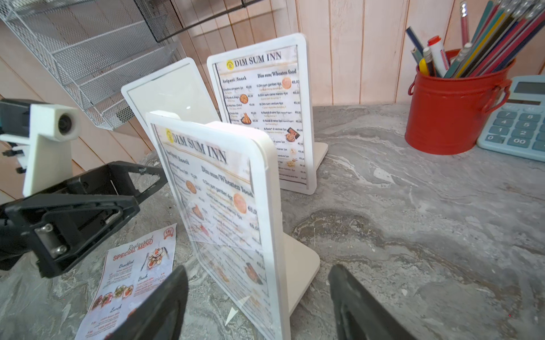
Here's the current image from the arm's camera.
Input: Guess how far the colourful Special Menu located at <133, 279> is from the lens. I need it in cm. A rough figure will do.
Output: About 32 cm from the camera.
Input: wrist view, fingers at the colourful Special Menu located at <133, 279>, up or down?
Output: It's down.
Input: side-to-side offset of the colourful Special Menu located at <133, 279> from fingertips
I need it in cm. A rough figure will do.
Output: For the colourful Special Menu located at <133, 279>: 22 cm to the left.
